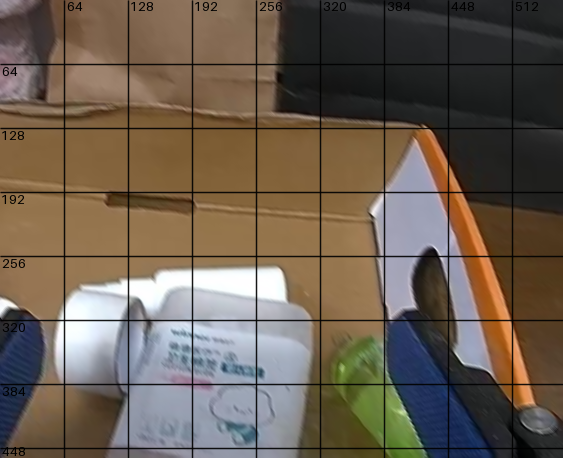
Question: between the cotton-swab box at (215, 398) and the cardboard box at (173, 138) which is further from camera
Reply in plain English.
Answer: The farther one is the cardboard box.

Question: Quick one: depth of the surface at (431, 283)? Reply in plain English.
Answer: The camera is 23.2 centimetres from the surface at (431, 283).

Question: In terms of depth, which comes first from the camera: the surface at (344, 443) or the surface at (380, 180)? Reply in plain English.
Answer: Looks like the surface at (344, 443).

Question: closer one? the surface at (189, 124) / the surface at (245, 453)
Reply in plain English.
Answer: The surface at (245, 453) is closer.

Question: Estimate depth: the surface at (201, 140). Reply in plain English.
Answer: It's about 30.1 centimetres away.

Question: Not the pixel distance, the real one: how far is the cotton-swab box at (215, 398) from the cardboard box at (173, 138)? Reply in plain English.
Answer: Approximately 17.6 centimetres.

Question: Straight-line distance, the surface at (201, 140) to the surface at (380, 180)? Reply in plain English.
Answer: Around 11.1 centimetres, point to point.

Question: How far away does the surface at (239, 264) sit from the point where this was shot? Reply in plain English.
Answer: The surface at (239, 264) sits about 29.2 centimetres away.

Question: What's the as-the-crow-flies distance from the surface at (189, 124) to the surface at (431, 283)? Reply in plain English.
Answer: approx 16.1 centimetres

